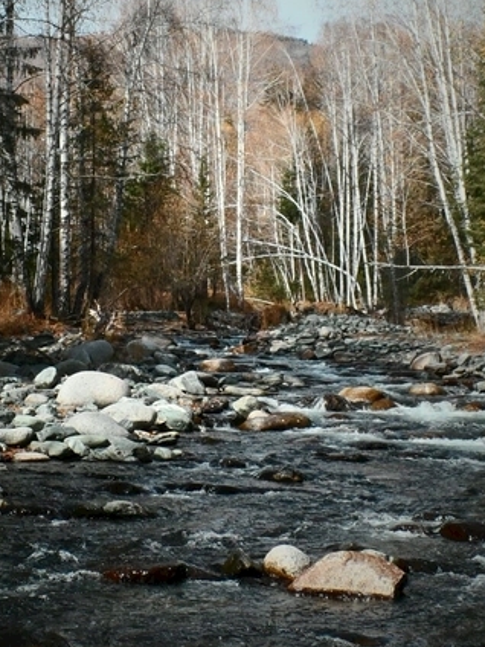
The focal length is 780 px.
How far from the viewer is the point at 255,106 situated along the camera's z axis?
26.2 m

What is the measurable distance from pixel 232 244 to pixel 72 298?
12.1 metres

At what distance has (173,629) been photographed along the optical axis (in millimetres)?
3979

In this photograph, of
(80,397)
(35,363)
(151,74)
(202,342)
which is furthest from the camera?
(151,74)

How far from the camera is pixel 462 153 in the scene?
1958cm

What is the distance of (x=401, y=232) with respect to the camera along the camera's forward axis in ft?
95.9

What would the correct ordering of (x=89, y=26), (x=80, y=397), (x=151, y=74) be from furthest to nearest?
(x=151, y=74) → (x=89, y=26) → (x=80, y=397)

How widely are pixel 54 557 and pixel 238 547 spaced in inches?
48.0

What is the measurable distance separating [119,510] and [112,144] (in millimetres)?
11966

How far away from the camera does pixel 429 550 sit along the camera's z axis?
209 inches

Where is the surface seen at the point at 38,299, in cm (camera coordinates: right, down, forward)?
(-428, -51, 1607)

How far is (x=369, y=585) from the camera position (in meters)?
4.54

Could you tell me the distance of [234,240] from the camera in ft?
91.9

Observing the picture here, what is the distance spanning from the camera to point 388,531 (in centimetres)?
567

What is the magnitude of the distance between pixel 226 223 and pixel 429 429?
19.6m

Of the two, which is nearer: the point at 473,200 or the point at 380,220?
the point at 473,200

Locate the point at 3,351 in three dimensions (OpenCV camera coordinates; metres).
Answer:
(-3.89, 0.44, 12.46)

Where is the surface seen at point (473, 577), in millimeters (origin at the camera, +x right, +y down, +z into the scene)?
(1332, 1475, 4859)

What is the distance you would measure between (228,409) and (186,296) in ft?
40.6

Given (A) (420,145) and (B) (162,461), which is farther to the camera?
(A) (420,145)

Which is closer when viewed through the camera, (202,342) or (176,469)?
(176,469)

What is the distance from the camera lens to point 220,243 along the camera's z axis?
23.9 meters

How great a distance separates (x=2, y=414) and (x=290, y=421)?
11.1 ft
